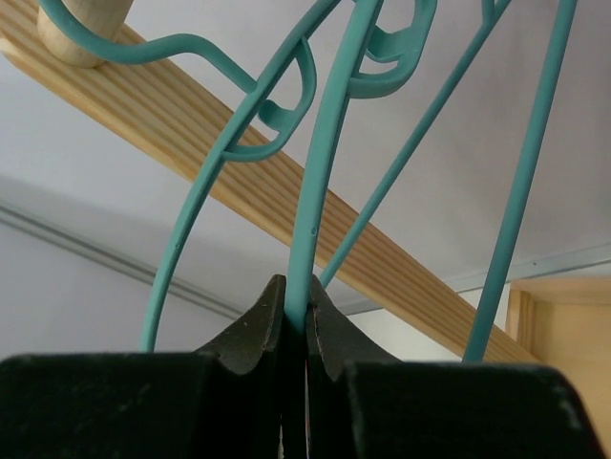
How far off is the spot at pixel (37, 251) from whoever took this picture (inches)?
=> 26.4 in
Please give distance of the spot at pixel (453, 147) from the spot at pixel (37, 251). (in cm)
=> 71.1 cm
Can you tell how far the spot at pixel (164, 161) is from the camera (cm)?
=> 19.4 cm
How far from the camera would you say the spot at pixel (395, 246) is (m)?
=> 0.292 m
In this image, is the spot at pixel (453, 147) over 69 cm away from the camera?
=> nope
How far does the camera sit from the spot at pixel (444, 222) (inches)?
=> 19.8 in
